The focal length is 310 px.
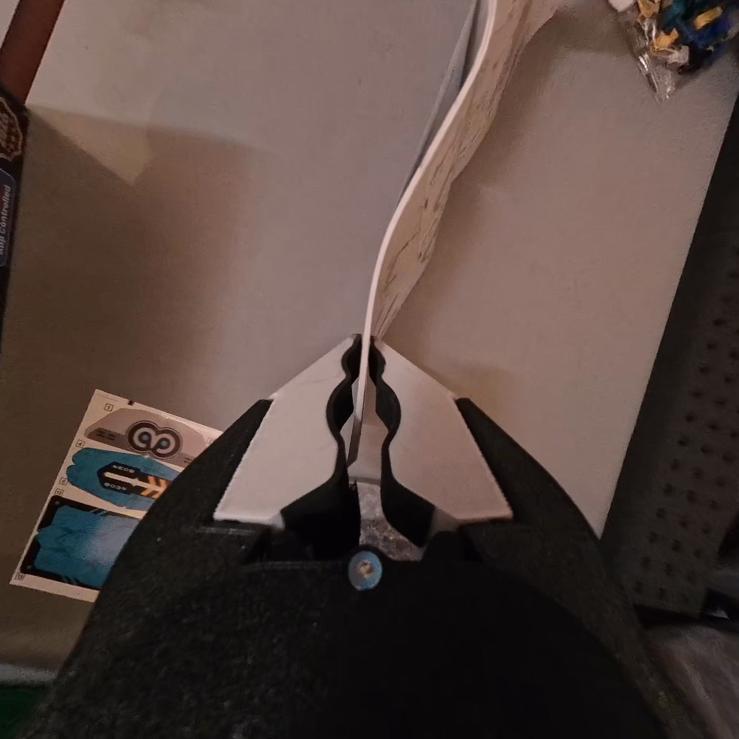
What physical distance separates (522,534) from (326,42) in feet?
1.02

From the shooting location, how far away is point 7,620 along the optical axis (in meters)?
0.19

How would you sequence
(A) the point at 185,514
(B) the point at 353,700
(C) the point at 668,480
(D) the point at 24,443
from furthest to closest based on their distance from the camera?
(C) the point at 668,480 → (D) the point at 24,443 → (A) the point at 185,514 → (B) the point at 353,700

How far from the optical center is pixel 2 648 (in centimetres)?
19.2

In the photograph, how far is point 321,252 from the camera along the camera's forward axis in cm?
22.1

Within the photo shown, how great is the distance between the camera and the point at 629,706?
0.04 metres

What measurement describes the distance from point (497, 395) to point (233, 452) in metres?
0.22

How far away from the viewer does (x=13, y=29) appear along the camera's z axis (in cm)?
18.4

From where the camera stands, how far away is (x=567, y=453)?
0.862ft

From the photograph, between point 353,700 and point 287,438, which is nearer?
point 353,700

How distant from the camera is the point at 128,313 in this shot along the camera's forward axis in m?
0.20

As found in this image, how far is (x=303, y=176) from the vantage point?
21.7 centimetres

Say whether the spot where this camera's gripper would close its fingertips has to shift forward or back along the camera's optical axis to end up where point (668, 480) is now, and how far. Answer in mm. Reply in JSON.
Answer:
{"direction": "forward", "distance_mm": 105}

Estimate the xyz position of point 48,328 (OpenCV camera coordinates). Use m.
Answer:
(-0.199, -0.025, 0.192)

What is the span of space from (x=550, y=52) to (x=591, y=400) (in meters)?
0.28

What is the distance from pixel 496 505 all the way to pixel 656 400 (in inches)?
11.75

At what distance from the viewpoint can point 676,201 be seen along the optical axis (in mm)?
275

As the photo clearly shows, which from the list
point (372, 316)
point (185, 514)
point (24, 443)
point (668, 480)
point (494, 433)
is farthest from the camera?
point (668, 480)

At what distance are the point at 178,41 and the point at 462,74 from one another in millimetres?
184

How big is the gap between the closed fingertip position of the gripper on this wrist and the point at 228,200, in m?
0.15

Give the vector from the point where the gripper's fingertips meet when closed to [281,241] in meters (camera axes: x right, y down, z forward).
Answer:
(-0.061, -0.075, 0.064)

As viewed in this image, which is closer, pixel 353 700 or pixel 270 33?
pixel 353 700

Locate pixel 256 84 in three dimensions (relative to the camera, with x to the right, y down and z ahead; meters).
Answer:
(-0.077, -0.193, 0.210)

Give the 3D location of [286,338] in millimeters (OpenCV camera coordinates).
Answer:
(-58, -22, 219)

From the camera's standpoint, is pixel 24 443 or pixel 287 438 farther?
pixel 24 443

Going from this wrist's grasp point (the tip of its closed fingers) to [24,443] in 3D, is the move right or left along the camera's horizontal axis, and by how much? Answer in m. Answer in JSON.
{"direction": "left", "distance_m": 0.213}

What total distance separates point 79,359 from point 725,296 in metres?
0.49
